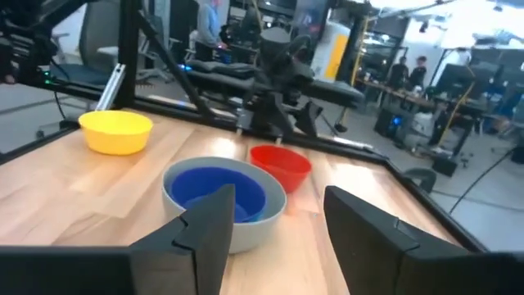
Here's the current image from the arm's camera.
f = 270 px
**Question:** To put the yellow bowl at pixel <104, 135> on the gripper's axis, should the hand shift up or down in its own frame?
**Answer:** For pointing at the yellow bowl at pixel <104, 135>, the required vertical shift in the gripper frame is down.

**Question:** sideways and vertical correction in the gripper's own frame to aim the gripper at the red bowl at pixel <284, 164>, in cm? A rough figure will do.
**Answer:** The alignment correction needed for the red bowl at pixel <284, 164> in the gripper's frame is 4 cm right and 17 cm down.

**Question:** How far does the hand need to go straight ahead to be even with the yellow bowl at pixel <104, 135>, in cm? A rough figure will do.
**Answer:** Roughly 31 cm ahead of the tips.

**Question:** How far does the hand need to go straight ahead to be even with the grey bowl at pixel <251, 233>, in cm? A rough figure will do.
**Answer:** Roughly 15 cm ahead of the tips.

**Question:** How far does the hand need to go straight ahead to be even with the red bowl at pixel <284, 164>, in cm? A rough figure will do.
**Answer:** Roughly 41 cm ahead of the tips.

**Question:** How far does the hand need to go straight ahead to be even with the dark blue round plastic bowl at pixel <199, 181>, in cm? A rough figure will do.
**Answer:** Roughly 24 cm ahead of the tips.

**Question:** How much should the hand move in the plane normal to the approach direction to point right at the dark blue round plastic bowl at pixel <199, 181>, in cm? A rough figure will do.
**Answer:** The gripper should go 10 cm left and 12 cm down.

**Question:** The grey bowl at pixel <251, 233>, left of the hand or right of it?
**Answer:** Should be left.

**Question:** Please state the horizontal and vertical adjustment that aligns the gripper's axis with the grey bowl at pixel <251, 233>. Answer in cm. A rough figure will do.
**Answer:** To center the grey bowl at pixel <251, 233> on the tool axis, the gripper moves 2 cm left and 13 cm down.

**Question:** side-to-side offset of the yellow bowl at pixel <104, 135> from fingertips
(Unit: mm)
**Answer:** Best guess: 264 mm left.

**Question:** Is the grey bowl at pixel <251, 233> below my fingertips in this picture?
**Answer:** Yes.

